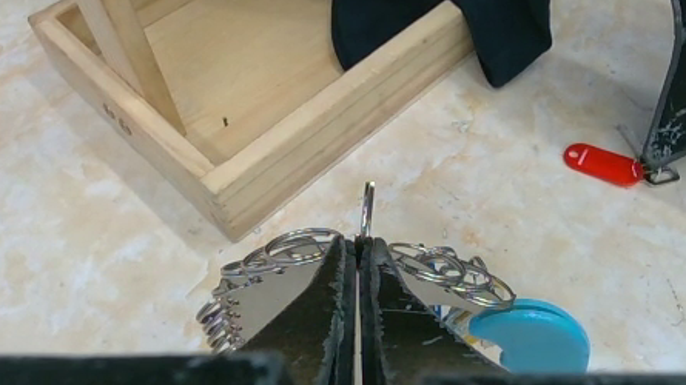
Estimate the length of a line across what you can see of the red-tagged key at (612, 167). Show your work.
Real size ~ 4.8 cm
Opposite edges: (564, 153), (641, 176)
Size in the image = sqrt((641 - 564)**2 + (176 - 153)**2) = 80 px
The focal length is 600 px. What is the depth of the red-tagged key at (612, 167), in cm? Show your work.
Depth = focal length * real size / size in the image = 600 * 4.8 / 80 = 36.0 cm
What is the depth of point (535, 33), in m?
0.415
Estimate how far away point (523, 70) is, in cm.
42.2
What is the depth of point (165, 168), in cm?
37.9
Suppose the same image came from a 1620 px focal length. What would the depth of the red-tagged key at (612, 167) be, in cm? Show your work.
Depth = focal length * real size / size in the image = 1620 * 4.8 / 80 = 97.2 cm
